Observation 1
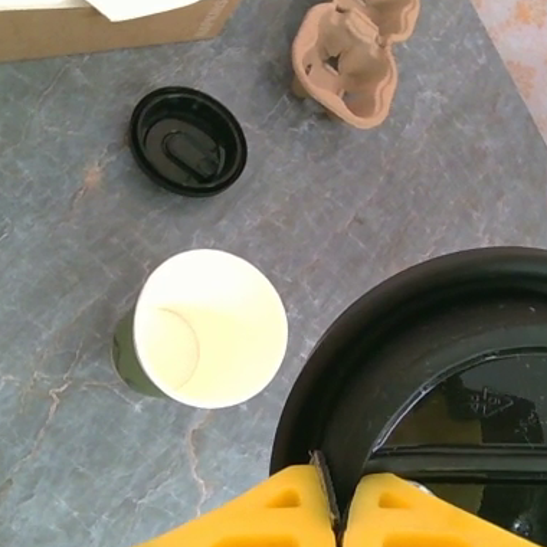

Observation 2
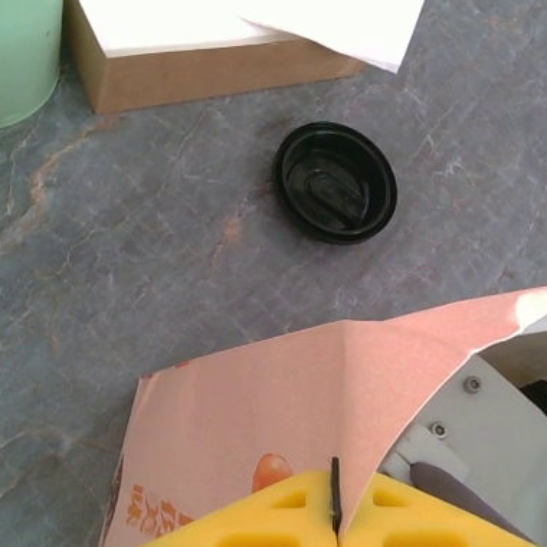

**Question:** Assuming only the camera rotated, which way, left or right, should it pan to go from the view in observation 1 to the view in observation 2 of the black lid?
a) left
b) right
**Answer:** a

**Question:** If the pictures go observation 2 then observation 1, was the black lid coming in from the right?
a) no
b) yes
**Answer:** b

